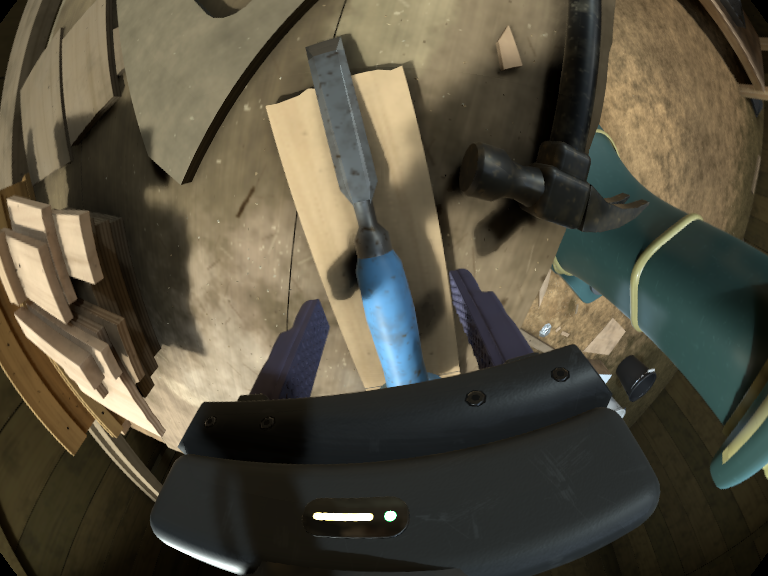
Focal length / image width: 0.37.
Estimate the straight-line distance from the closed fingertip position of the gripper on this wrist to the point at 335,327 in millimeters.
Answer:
56

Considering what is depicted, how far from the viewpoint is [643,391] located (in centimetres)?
116.7

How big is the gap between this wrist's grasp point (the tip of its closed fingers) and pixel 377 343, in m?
0.024

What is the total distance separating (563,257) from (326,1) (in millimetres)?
777

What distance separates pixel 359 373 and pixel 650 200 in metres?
0.726

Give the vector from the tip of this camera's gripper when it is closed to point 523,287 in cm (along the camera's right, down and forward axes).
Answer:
(9.4, -0.7, 2.3)

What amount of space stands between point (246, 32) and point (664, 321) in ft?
2.114

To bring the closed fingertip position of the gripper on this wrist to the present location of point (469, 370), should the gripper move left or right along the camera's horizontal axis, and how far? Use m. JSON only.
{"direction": "right", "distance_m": 0.067}

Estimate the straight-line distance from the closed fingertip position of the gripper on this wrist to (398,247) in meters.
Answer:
0.030

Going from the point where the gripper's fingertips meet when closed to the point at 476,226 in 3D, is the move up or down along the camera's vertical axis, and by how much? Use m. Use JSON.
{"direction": "up", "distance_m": 0.043}

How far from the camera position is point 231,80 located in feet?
0.346

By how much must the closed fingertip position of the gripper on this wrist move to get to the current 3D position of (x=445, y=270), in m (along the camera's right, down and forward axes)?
(0.034, -0.017, 0.008)

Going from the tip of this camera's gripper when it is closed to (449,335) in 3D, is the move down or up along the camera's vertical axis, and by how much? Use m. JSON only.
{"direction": "down", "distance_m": 0.025}

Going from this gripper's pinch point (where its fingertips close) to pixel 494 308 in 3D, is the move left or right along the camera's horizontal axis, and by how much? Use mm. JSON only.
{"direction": "right", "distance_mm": 42}

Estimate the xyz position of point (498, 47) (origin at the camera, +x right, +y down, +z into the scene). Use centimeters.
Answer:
(6.2, -13.1, 10.4)

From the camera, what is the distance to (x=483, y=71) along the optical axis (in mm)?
115

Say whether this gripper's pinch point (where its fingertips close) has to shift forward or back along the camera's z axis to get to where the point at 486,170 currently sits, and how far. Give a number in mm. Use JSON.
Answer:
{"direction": "back", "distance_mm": 38}

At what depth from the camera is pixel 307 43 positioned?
0.353 feet

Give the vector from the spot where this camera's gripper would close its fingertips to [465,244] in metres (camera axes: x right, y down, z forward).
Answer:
(0.048, -0.033, 0.010)

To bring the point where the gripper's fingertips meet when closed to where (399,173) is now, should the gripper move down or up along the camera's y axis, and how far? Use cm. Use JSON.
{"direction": "up", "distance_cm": 6.5}
